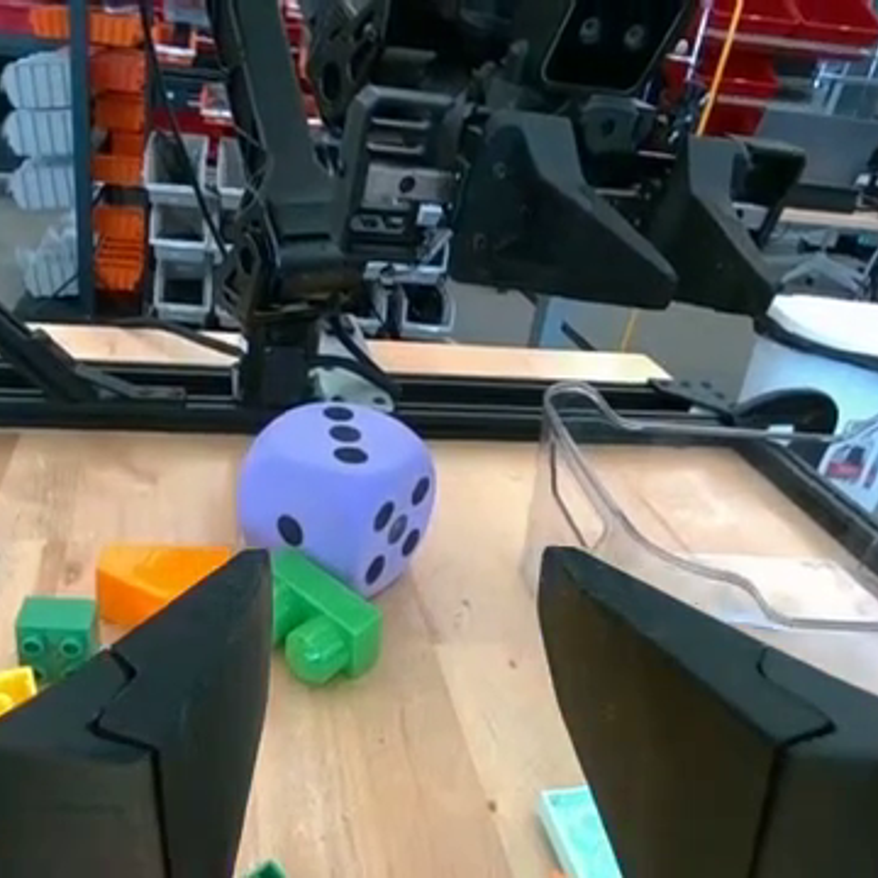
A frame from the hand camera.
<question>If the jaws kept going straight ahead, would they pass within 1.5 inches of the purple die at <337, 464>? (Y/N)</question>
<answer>N</answer>
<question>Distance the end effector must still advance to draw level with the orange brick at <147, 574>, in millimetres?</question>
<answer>about 227 millimetres</answer>
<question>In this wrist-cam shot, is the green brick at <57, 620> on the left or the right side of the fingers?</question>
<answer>left</answer>
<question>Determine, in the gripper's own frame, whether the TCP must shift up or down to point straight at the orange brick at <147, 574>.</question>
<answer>down</answer>
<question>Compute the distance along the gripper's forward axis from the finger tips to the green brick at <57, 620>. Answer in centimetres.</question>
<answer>about 19.0 centimetres</answer>
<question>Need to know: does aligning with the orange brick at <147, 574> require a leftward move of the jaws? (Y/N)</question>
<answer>Y</answer>
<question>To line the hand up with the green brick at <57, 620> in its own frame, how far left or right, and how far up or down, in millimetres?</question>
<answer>left: 126 millimetres and down: 132 millimetres</answer>
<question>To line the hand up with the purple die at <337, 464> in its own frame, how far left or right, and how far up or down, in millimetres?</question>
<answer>left: 7 millimetres and down: 87 millimetres</answer>
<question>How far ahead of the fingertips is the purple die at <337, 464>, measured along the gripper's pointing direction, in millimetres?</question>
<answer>about 257 millimetres</answer>
